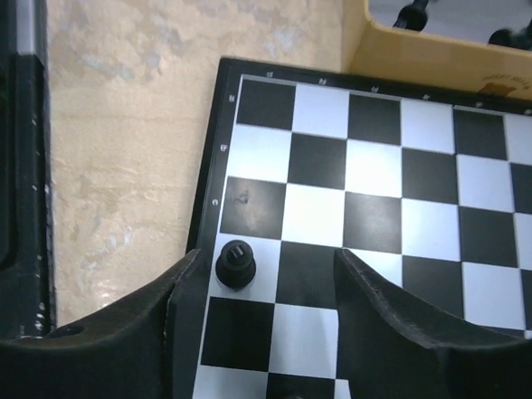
> Is the board near (422,177) beyond where the jaws end up after a 10 cm advance along their pointing direction? Reply YES or NO.
NO
> How far do I need to slide sideways to line up with the board near (422,177)?
8.4 cm to the right, more or less.
